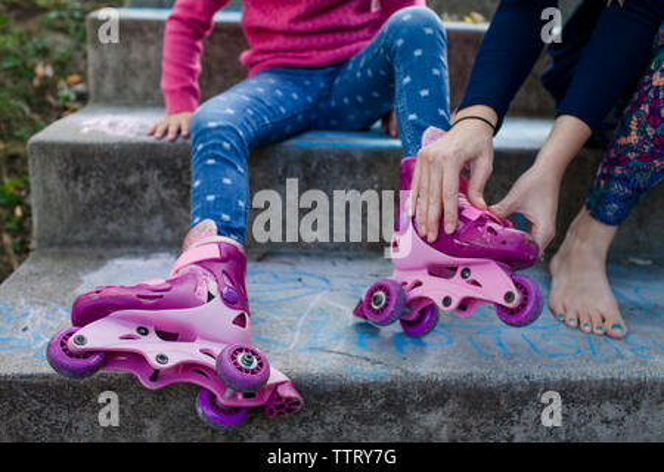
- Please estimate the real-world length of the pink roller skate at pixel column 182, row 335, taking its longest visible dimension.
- 254 mm.
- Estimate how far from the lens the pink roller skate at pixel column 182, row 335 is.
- 994 mm.
